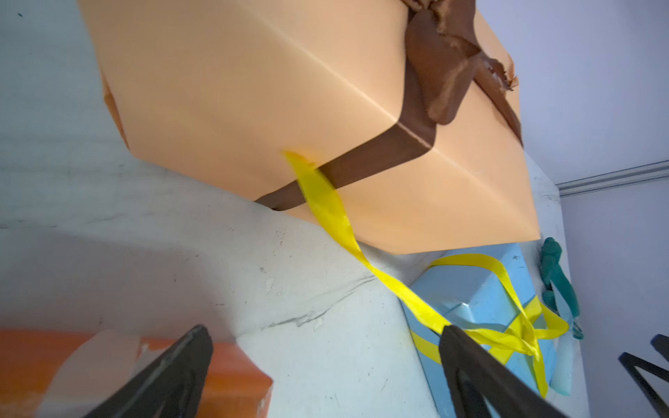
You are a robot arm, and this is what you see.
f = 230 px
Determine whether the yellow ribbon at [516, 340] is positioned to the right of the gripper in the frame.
yep
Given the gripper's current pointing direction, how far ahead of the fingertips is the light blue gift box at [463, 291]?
The approach-axis offset between the TCP and the light blue gift box at [463, 291] is 0.098 m.
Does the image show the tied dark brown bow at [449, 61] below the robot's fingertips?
Nope.
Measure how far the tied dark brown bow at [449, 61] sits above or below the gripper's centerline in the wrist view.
The end-effector-frame vertical offset from the gripper line to the tied dark brown bow at [449, 61] comes out to 0.094 m up.
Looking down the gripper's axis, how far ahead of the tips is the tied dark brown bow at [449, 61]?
Projected onto the approach axis, the distance from the fingertips to the tied dark brown bow at [449, 61] comes to 0.041 m.
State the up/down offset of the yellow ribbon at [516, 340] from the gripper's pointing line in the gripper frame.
The up/down move of the end effector in its own frame that lines it up with the yellow ribbon at [516, 340] is 0.109 m down.
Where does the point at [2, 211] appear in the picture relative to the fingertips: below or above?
In the picture, the point at [2, 211] is above the fingertips.
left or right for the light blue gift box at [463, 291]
For alignment with the light blue gift box at [463, 291], the direction of travel is right.
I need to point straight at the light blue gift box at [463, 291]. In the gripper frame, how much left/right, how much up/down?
The sideways and vertical offset from the gripper's axis to the light blue gift box at [463, 291] is 0.125 m right and 0.075 m down.
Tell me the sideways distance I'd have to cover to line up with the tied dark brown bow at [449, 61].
The sideways correction needed to align the end effector with the tied dark brown bow at [449, 61] is 0.046 m right.
